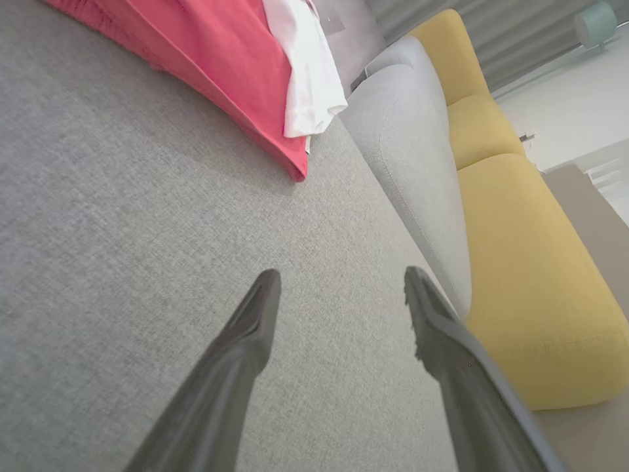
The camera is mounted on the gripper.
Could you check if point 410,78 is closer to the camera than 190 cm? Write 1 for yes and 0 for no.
1
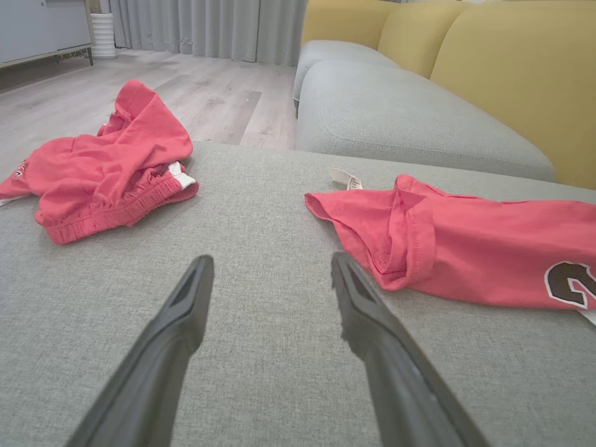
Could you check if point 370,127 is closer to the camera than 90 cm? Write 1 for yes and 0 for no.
1
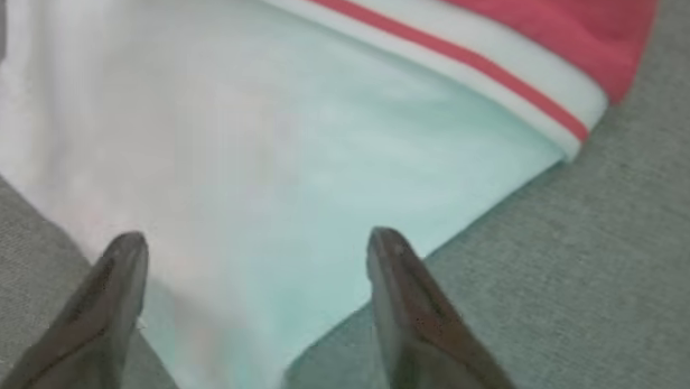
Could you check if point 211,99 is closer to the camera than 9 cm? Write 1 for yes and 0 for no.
0
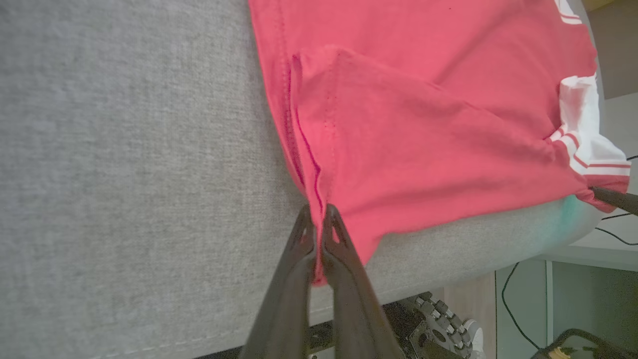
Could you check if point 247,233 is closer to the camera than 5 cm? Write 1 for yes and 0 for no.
0
